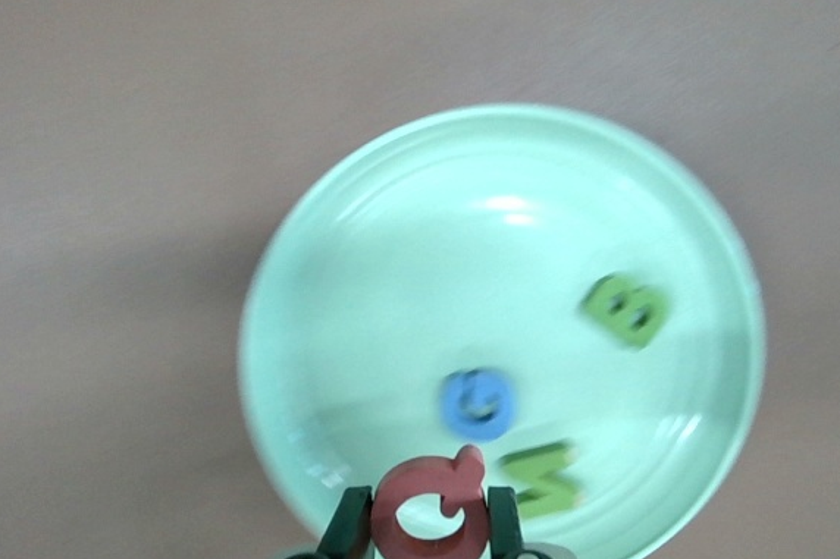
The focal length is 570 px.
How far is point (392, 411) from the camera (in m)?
0.24
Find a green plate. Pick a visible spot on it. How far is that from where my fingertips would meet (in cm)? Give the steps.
Where the fingertips would meet: pixel (428, 517), depth ≈ 16.4 cm
Green plate: pixel (457, 248), depth ≈ 22.9 cm
Ahead = object depth - fingertip depth = 22.9 - 16.4 = 6.5 cm
Right of the fingertips ≈ 0.7 cm
Down from the fingertips ≈ -8.5 cm
Distance = √(ahead² + right² + down²) = √(6.5² + 0.7² + (-8.5)²) = 10.7 cm
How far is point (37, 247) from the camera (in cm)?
22.8
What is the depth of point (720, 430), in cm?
22.7
